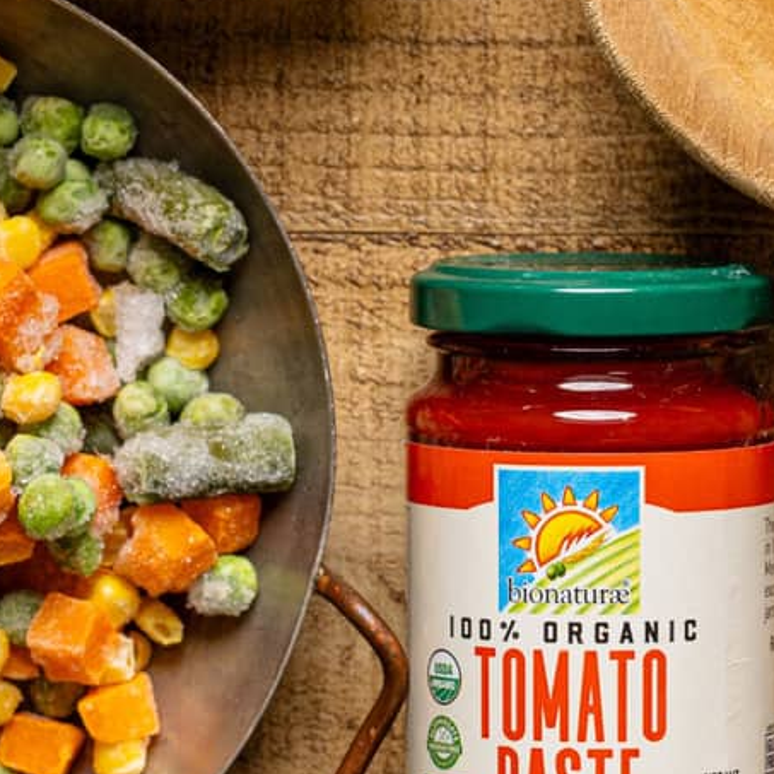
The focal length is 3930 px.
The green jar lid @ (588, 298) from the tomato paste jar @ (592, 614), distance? Approximately 4.9 centimeters.
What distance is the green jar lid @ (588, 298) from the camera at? That's 60.2 centimeters.
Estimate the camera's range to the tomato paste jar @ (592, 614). About 60.2 centimeters.
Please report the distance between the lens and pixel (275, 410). It's about 65.6 centimeters away.
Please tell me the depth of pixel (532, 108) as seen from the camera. The depth is 66.6 centimeters.
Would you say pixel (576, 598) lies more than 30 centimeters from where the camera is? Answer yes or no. yes
